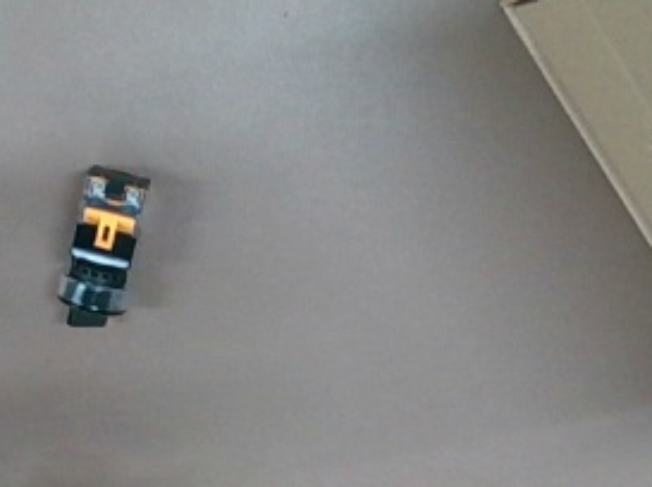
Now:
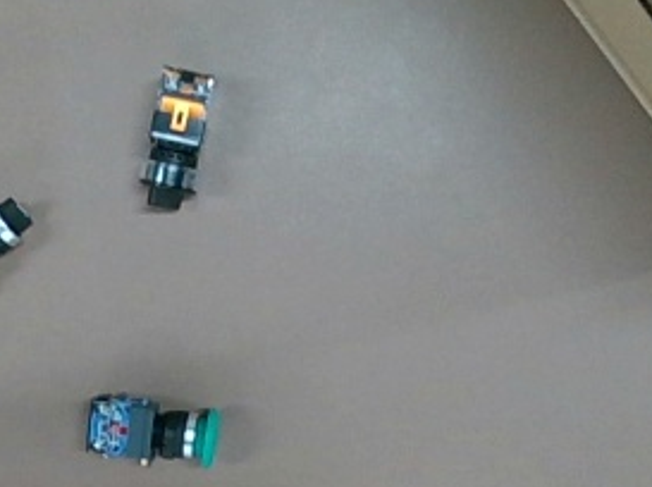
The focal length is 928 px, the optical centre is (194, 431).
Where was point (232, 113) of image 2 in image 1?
[170, 215]
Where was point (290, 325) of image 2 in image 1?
[229, 451]
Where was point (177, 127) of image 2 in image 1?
[103, 245]
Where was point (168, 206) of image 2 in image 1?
[92, 322]
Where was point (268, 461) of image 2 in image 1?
out of view
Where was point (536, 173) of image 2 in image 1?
[514, 297]
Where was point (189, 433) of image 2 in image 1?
out of view
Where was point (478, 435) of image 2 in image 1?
out of view
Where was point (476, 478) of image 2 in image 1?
out of view
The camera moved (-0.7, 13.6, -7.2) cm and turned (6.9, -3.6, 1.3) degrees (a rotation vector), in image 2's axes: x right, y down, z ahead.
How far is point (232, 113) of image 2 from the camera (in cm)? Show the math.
In image 1: (170, 215)
Lens distortion: small
With the camera's turn undone = (170, 215) rotated by (-6.9, 3.6, -1.3) degrees = (225, 330)
Parallax in y = 330 − 113 = 217 px
Pixels from centre = 330 − 431 = -101 px
Depth = (focal length × move down − pixels from centre × move ahead) / parallax = (928 × 13.6 − (-101) × (-7.2)) / 217 = (12620.8 − 727.2) / 217 = 11893.6 / 217 = 54.8 cm
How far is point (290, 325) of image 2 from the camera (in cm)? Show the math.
In image 1: (229, 451)
Lens distortion: small
With the camera's turn undone = (229, 451) rotated by (-6.9, 3.6, -1.3) degrees = (290, 563)
Parallax in y = 563 − 325 = 238 px
Pixels from centre = 563 − 431 = 132 px
Depth = (focal length × move down − pixels from centre × move ahead) / parallax = (928 × 13.6 − 132 × (-7.2)) / 238 = (12620.8 − (-950.4)) / 238 = 13571.2 / 238 = 57.0 cm
